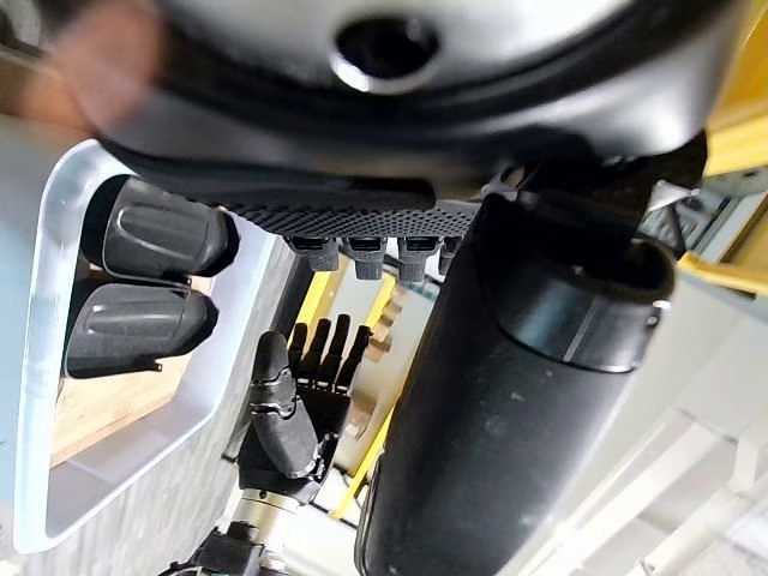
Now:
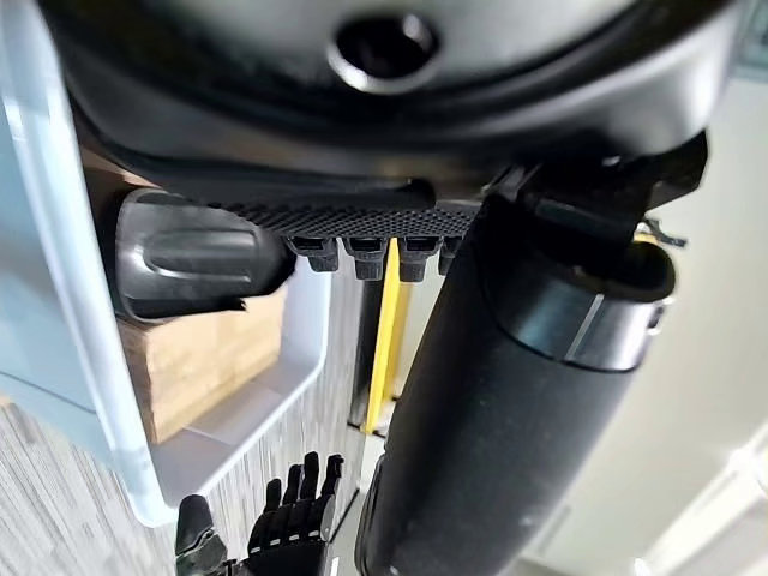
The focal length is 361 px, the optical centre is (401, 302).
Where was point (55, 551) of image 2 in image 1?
out of view
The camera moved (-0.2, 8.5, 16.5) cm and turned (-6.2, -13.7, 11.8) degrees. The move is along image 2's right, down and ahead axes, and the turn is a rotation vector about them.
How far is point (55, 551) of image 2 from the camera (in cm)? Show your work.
Same point in image 1: out of view, so can't triangulate
Depth by eye ≈ 68.8 cm
